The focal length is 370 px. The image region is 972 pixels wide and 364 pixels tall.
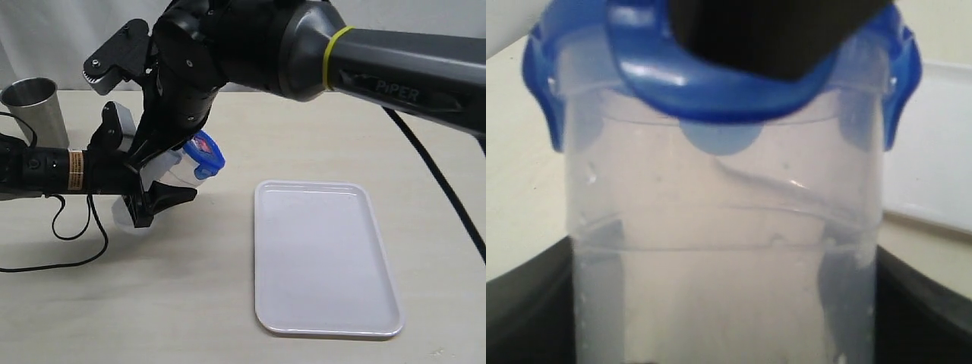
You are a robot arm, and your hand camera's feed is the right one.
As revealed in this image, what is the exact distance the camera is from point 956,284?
197 millimetres

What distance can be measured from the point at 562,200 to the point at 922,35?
1.286 ft

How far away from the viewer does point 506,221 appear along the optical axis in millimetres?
245

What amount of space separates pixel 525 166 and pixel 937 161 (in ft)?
0.976

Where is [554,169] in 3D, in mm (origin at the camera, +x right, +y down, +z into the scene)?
(-128, 3, 278)

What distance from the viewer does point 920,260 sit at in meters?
0.208

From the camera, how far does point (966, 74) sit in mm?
339

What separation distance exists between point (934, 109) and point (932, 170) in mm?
76

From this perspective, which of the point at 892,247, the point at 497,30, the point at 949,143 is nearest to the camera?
the point at 892,247

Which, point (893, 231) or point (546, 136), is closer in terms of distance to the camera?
point (893, 231)

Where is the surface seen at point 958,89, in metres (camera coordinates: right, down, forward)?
(0.199, -0.065, 0.325)

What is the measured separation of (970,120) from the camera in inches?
11.55

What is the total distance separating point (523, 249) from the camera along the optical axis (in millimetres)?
227

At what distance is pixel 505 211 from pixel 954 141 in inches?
12.55

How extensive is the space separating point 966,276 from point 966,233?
0.030 meters

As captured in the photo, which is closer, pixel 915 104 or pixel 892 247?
pixel 892 247

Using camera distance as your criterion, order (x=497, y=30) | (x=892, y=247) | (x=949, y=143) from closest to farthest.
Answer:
(x=892, y=247)
(x=949, y=143)
(x=497, y=30)

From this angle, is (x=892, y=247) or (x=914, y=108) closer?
(x=892, y=247)

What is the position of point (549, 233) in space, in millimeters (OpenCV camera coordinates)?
(-111, 43, 235)

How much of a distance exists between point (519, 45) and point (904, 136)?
0.415 m

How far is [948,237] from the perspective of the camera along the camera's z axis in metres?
0.218

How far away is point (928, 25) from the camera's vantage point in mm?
423

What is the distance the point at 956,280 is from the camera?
198 millimetres
